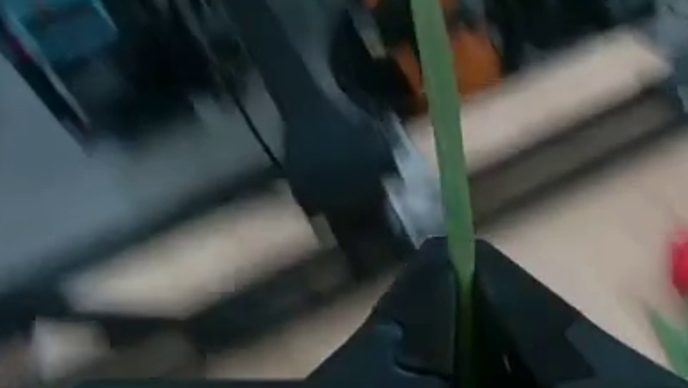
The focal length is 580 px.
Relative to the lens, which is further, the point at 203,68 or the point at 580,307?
the point at 203,68

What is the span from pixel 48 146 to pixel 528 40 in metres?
2.441

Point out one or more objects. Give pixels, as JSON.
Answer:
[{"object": "thin green stem", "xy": [440, 70]}]

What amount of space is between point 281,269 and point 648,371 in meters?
0.516

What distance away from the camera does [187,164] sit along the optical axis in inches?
98.78

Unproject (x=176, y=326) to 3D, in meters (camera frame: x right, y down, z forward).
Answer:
(-0.135, 0.108, 0.497)

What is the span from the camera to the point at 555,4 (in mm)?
2029

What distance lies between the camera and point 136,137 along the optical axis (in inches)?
107.60

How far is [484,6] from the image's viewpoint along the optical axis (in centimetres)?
209.2

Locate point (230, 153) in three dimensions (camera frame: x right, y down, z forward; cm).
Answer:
(-46.4, -16.8, 244.8)

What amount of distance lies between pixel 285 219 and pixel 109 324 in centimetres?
21.7

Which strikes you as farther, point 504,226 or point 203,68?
point 203,68

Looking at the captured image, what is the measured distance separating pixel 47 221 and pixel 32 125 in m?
1.047

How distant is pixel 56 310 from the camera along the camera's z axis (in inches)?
18.04

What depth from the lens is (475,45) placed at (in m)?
1.866

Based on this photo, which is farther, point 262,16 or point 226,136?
point 226,136

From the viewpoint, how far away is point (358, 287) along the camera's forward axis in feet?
1.722

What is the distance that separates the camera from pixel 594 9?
80.10 inches
